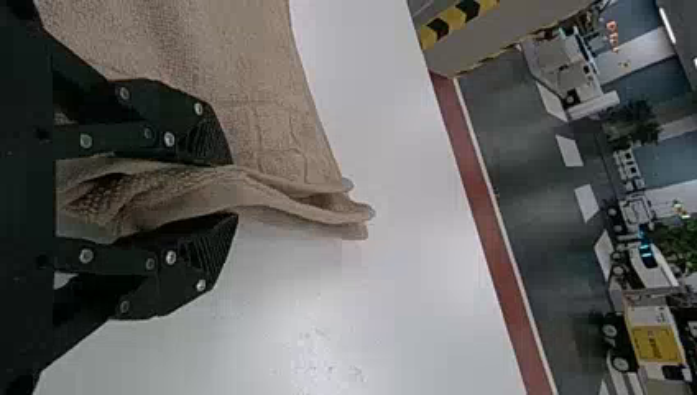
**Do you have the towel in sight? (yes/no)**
Yes

